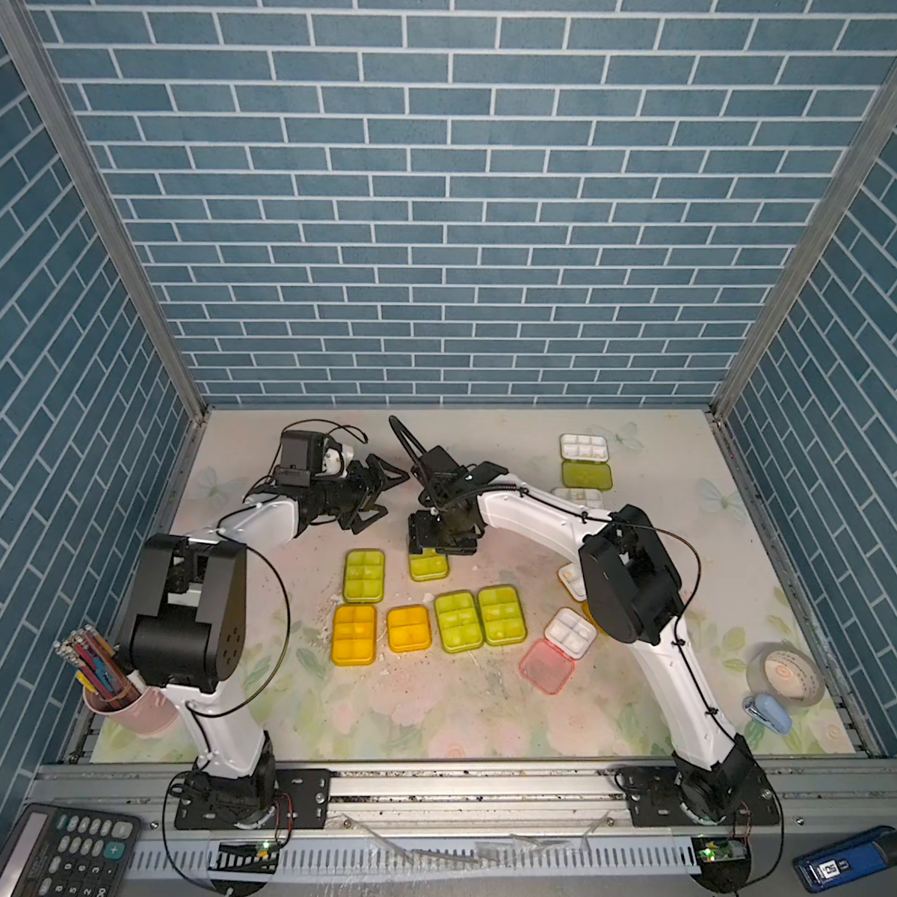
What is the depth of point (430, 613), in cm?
91.9
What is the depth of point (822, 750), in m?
0.805
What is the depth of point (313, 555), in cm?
99.9
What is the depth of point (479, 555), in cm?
100.1
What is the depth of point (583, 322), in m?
1.102
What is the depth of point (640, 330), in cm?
112.1
